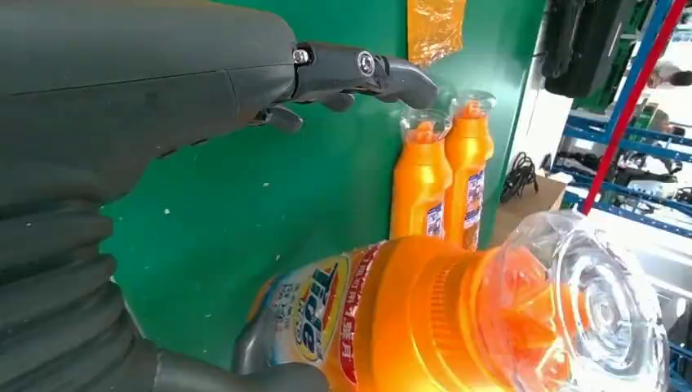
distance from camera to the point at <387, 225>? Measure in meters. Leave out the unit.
0.523
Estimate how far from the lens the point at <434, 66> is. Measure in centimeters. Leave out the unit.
44.9
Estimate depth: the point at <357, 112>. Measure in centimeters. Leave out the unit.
37.0
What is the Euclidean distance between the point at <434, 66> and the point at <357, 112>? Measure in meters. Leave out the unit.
0.149
